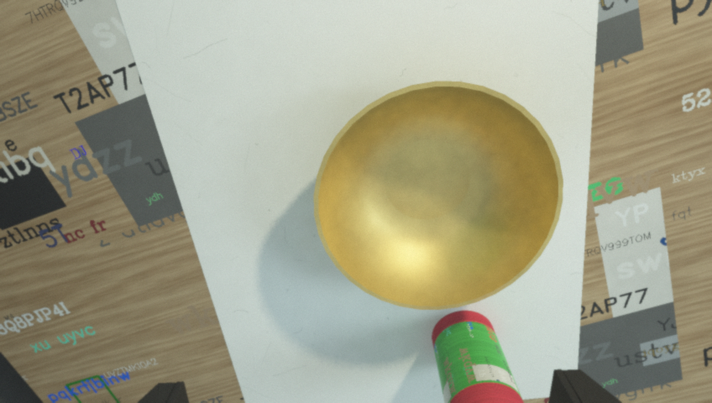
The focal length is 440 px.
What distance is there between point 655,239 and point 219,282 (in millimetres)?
348

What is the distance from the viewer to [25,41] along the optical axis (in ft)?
0.977

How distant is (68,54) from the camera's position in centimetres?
30.1

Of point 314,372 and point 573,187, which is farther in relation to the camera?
point 314,372

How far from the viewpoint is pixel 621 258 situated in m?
0.351

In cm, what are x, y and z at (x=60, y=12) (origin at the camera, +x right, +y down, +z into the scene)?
(-19.4, -12.4, 29.0)

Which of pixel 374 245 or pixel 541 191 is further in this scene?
pixel 374 245

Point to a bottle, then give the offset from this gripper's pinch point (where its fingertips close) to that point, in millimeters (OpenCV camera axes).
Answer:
[472, 361], offset (80, 60, 194)

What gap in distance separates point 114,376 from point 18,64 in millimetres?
277

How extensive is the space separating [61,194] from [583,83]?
38.9cm

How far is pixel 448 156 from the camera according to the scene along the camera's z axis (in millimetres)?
317

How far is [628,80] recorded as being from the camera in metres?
0.299

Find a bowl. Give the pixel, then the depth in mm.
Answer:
[438,195], 329 mm

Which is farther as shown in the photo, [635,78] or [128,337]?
[128,337]

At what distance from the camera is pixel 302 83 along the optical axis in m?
0.304

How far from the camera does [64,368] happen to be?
0.408 metres

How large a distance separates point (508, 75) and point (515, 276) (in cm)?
13.5

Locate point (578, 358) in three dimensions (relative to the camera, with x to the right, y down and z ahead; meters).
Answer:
(0.196, 0.138, 0.390)

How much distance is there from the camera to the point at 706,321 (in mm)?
372
